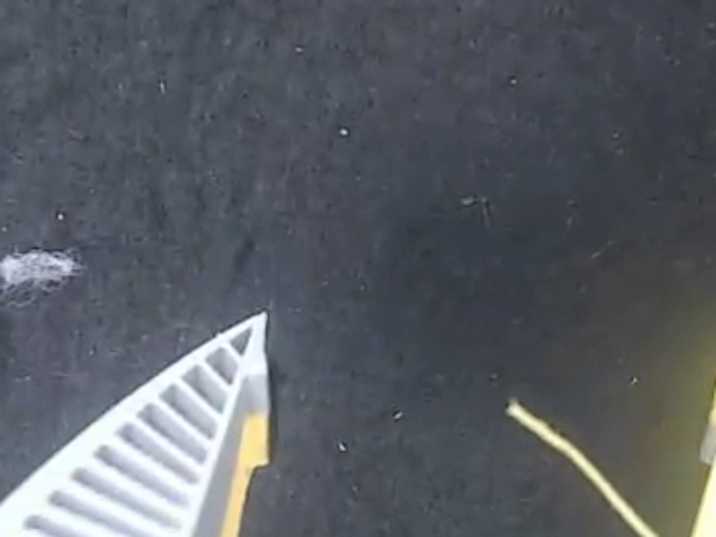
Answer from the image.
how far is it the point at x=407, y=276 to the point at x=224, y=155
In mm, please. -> 43 mm
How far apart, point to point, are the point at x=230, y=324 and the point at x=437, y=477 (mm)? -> 52 mm
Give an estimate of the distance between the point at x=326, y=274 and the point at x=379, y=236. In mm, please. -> 13 mm
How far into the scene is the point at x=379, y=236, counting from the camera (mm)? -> 179 mm
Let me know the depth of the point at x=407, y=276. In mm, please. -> 181 mm
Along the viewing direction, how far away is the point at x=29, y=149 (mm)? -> 173 mm
